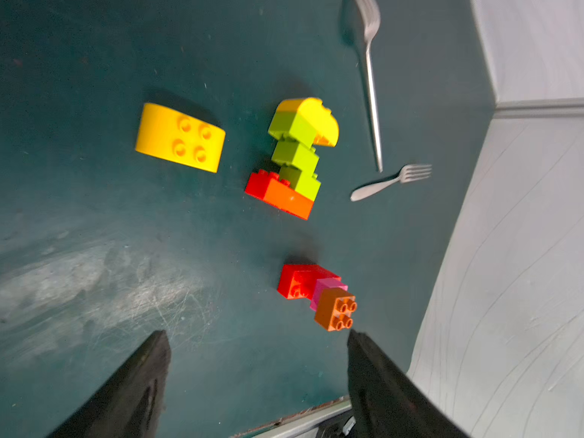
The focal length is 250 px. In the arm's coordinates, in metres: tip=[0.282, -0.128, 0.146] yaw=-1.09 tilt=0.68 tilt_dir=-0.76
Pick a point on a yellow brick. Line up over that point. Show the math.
Yellow brick: at (177, 138)
Spot straight below the gripper: (154, 233)
Offset right in the picture ≈ 0.017 m
Offset up in the picture ≈ 0.068 m
Picture right, in the arm's axes = (cos(yaw), sin(yaw)) = (cos(-1.09), sin(-1.09)) = (0.462, -0.887)
Picture up, in the arm's axes = (-sin(yaw), cos(yaw)) = (0.887, 0.462)
Move = offset right · picture right + offset up · picture up = 0.017 · (0.462, -0.887) + 0.068 · (0.887, 0.462) = (0.068, 0.016) m
Target = tip + move = (0.282, -0.128) + (0.068, 0.016) = (0.350, -0.112) m
Length of the move = √(0.068² + 0.016²) = 0.070 m
Lined up already (within 0.02 m)? 0.070 ≥ 0.02, so no
